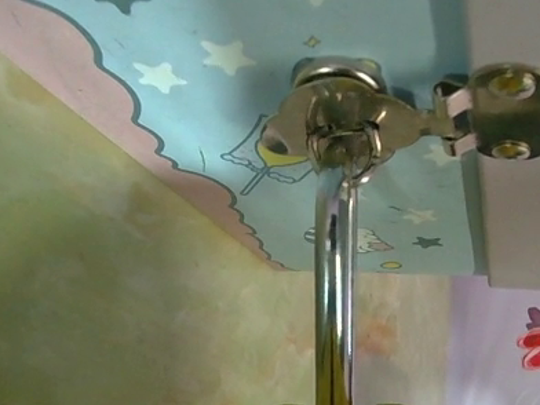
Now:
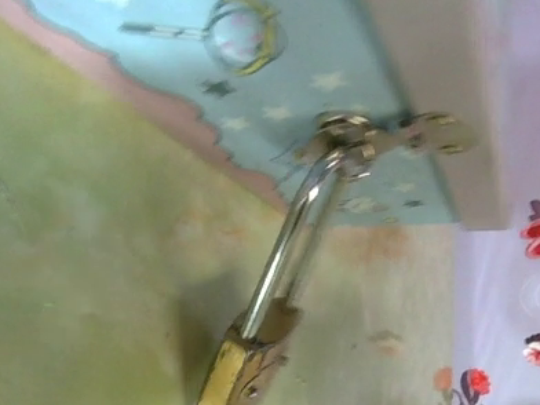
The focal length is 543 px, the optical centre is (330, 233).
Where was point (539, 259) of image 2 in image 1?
[535, 371]
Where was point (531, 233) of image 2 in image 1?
[527, 342]
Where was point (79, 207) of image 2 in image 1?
out of view
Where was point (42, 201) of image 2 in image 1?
out of view
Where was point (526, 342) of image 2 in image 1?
out of view
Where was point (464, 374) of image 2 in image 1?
out of view
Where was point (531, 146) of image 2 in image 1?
hidden
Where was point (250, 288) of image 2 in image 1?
out of view
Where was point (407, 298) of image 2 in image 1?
out of view
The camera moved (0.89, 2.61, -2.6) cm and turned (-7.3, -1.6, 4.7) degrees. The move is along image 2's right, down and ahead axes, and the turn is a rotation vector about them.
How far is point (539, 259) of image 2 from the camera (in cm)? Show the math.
Same point in image 1: (535, 371)
Lens distortion: small
Without the rotation = (535, 371) rotated by (7.3, 1.6, -4.7) degrees = (556, 283)
Disparity in y = 283 - 259 = 24 px
Pixels from centre = 283 - 233 = 50 px
Depth = (focal length * move down - pixels from centre * move ahead) / disparity = (543 * 2.61 - 50 * (-2.6)) / 24 = (1417.23 - (-130)) / 24 = 1547.23 / 24 = 64.5 cm
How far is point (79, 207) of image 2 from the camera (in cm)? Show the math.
Same point in image 1: out of view, so can't triangulate
Estimated depth ~ 10.3 cm
